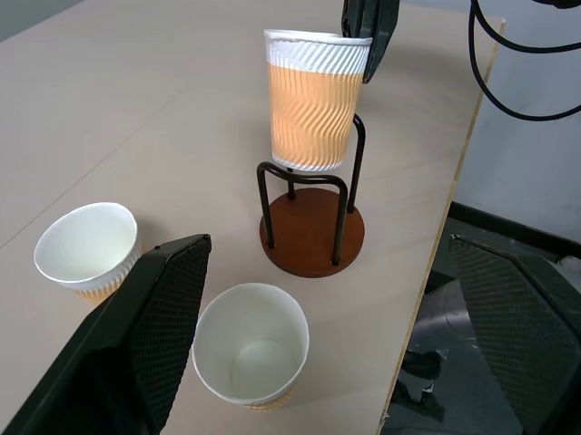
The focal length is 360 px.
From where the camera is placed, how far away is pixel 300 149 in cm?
26.3

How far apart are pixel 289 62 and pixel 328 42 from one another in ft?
0.09

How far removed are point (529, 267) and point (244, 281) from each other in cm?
28.1

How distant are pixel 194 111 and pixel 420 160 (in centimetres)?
30.3

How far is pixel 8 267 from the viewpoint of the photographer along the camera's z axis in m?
0.35

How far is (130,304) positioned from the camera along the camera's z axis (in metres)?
0.07

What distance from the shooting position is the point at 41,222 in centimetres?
38.3

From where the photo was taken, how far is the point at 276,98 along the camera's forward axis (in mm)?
251

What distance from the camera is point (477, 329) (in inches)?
3.55

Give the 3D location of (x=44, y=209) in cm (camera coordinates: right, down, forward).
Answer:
(-27.4, -1.1, 39.4)

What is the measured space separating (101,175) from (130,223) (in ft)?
0.59

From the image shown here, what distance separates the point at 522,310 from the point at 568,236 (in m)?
1.26

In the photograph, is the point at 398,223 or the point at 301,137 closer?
the point at 301,137

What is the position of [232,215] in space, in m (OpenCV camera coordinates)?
(-0.061, -0.005, 0.380)

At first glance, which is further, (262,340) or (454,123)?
(454,123)

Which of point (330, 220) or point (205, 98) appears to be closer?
point (330, 220)

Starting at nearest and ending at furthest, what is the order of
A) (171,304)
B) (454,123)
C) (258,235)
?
(171,304)
(258,235)
(454,123)

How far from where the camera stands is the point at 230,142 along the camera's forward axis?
44.7 centimetres

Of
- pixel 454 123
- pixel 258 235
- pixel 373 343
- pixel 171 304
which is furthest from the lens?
pixel 454 123

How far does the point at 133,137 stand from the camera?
46.1cm

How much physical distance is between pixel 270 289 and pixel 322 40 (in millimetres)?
160

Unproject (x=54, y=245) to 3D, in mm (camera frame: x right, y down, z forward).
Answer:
(-183, 20, 274)

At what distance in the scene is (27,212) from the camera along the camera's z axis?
39.2 cm
